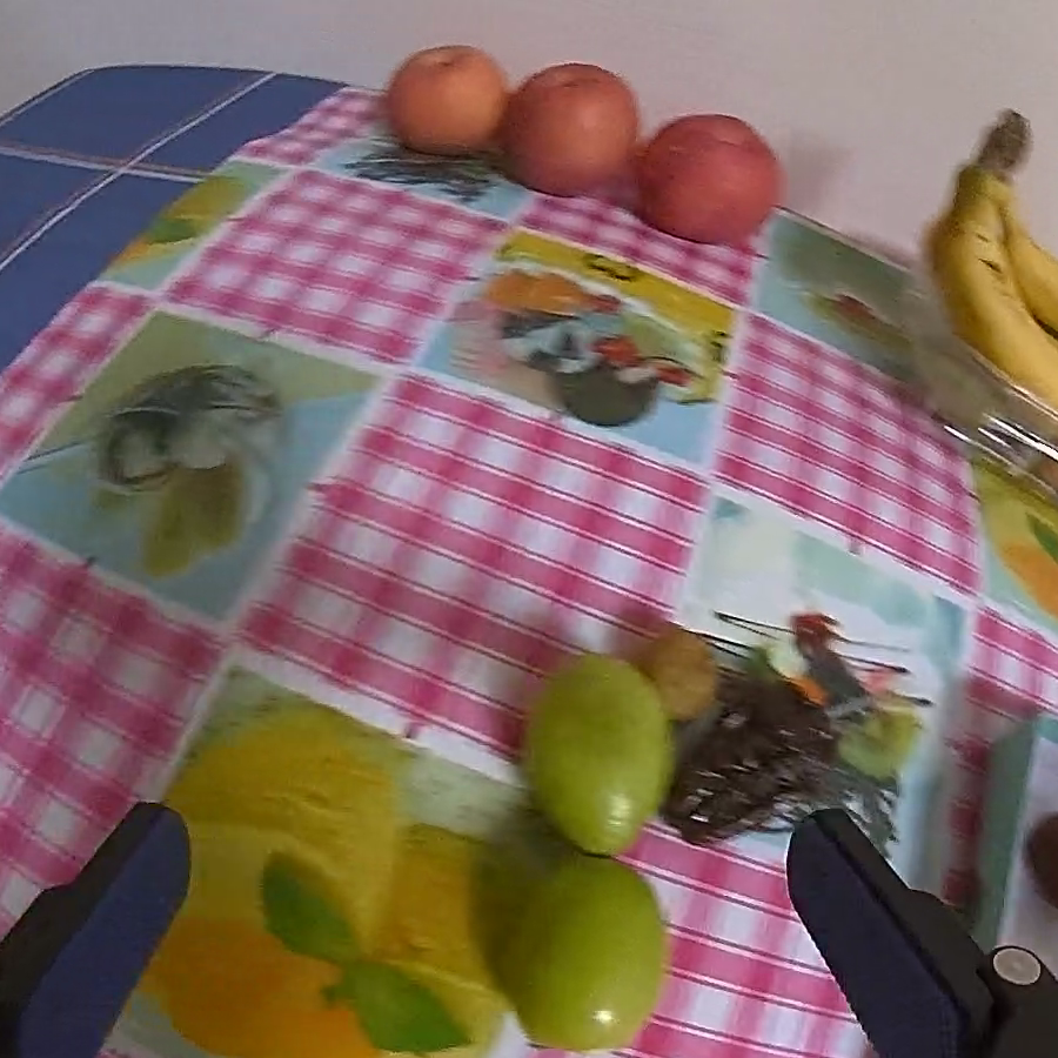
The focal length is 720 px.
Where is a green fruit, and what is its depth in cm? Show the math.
Pixel: (597, 743)
Opposite edges: (547, 816), (649, 682)
Size in pixels = √((649 - 547)² + (816 - 682)²) = 168 px
True size ≈ 4.1 cm
Depth = focal length · true size / size in pixels = 720 · 4.1 / 168 = 17.6 cm
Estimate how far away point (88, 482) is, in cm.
22.3
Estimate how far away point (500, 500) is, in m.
0.234
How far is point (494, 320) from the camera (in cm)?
27.1
